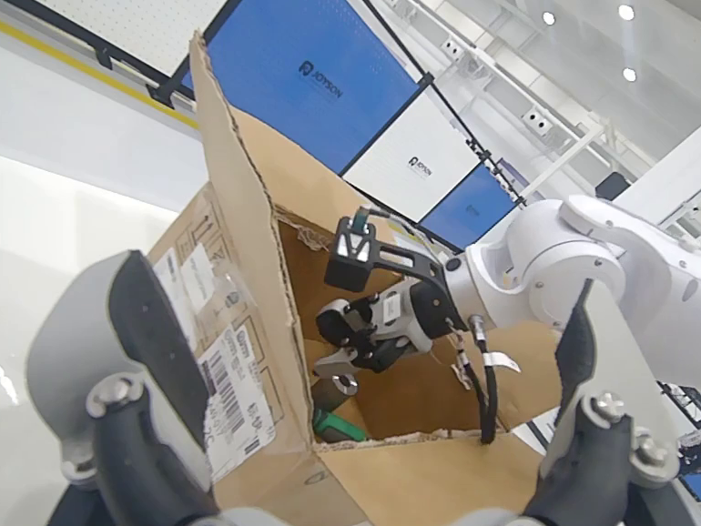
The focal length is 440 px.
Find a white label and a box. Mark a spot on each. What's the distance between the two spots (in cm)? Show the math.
White label: at (238, 423), depth ≈ 25.5 cm
Box: at (242, 257), depth ≈ 27.9 cm
Offset across the image ≈ 9.9 cm
Depth offset = 27.9 − 25.5 = 2.4 cm
Distance = √(offset across the image² + depth offset²) = √(9.9² + 2.4²) = 10.2 cm
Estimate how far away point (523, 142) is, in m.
7.216
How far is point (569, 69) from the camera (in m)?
7.165
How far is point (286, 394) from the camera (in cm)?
23.8
